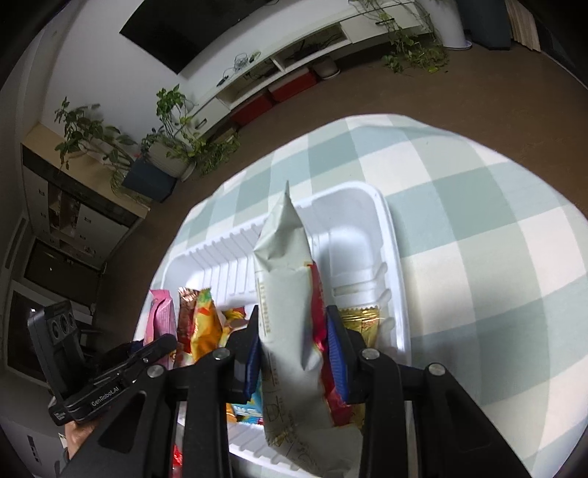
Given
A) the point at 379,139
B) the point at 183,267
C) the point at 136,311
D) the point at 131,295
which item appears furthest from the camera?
the point at 131,295

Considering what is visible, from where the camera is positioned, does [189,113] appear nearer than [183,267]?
No

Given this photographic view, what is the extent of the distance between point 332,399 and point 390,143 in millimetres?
202

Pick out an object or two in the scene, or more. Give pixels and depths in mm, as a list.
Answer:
- pale grey-green snack bag [287, 294]: 102 mm
- gold packet [362, 320]: 129 mm

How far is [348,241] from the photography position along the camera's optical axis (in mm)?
164

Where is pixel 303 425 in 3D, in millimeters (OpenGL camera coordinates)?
(4, -83, -86)

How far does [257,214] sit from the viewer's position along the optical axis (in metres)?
0.242

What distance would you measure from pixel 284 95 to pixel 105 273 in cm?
436.1

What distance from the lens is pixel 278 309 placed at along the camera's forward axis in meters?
0.098

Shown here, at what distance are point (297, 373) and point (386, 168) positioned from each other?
16.5cm

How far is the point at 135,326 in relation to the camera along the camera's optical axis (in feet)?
5.082

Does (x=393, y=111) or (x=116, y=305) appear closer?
(x=393, y=111)

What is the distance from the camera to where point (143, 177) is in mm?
1657

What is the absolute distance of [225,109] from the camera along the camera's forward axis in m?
1.324

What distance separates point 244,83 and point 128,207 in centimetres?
198.7

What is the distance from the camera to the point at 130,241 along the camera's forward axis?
8.082 ft

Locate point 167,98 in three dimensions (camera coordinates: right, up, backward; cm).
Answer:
(-97.4, 118.7, -120.3)

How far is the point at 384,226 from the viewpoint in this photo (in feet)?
0.398
